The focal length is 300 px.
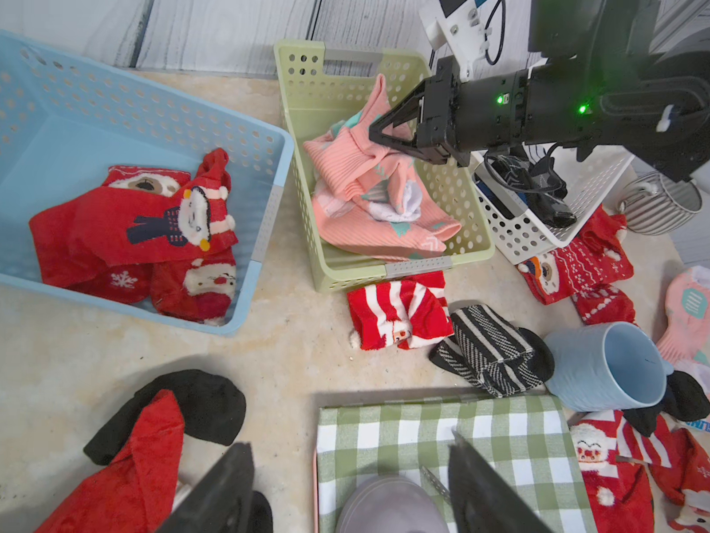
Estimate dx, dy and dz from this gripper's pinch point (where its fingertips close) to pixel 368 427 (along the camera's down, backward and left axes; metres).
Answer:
(0.100, -0.207, -0.017)

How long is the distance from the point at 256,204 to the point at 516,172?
33.2 cm

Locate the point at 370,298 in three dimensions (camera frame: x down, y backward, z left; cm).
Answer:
(3.6, -34.6, -1.8)

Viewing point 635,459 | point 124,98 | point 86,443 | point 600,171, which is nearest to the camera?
point 86,443

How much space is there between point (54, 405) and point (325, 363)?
249 millimetres

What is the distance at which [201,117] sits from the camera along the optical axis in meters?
0.318

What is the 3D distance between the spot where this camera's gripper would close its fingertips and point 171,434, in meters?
0.220

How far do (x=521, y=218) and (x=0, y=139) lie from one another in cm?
58.1

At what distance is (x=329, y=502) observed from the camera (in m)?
0.269

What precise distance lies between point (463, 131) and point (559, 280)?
31.5 centimetres

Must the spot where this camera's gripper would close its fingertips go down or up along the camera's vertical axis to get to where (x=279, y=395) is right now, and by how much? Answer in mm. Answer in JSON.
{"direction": "down", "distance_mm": 72}

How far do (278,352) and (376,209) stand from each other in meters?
0.188

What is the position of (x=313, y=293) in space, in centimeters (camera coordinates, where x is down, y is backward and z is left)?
(3.2, -35.3, 5.0)

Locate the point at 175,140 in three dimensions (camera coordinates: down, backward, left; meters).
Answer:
(-0.137, -0.349, 0.212)

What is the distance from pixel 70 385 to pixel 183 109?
0.274 m

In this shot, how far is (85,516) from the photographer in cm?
20.7

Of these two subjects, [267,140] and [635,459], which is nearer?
[267,140]

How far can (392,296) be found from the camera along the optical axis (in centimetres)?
35.7

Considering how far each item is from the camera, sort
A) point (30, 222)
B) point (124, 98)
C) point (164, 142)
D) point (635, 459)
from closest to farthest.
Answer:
1. point (30, 222)
2. point (124, 98)
3. point (164, 142)
4. point (635, 459)

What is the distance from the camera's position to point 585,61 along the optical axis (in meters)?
0.215

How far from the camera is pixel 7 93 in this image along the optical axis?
11.40 inches

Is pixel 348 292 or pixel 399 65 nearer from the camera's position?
pixel 348 292

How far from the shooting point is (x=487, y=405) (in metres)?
0.346

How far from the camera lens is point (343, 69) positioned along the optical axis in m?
0.428

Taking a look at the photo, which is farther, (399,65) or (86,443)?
(399,65)

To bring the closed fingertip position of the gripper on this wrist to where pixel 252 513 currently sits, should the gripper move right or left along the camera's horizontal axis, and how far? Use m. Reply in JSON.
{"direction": "left", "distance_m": 0.088}

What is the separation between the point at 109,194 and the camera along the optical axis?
0.272m
